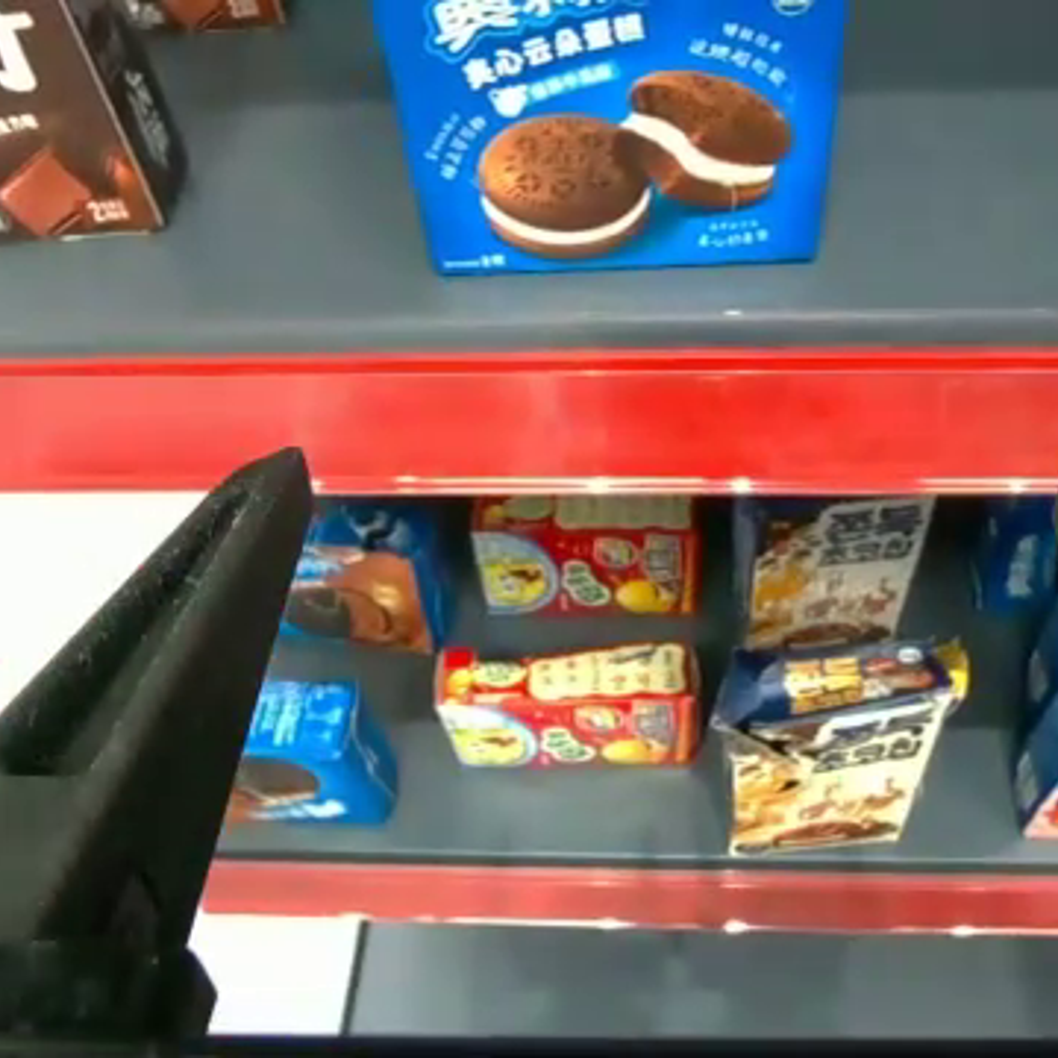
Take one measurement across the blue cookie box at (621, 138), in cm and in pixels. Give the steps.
Actual size ≈ 10.9 cm
Edge pixels: (404, 138), (830, 138)
Apparent size = 830 - 404 = 426 px
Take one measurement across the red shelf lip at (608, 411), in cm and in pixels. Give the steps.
Actual size ≈ 3.9 cm
Edge pixels: (608, 351), (608, 489)
Apparent size = 489 - 351 = 138 px
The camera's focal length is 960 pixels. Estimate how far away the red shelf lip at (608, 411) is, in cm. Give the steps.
Depth = focal length * actual size / apparent size = 960 * 3.9 / 138 = 27.1 cm
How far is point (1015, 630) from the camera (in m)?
0.654
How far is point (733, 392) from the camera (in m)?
0.259
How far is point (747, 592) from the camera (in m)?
0.586
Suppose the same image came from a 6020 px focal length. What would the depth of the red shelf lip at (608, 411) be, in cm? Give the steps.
Depth = focal length * actual size / apparent size = 6020 * 3.9 / 138 = 170.1 cm
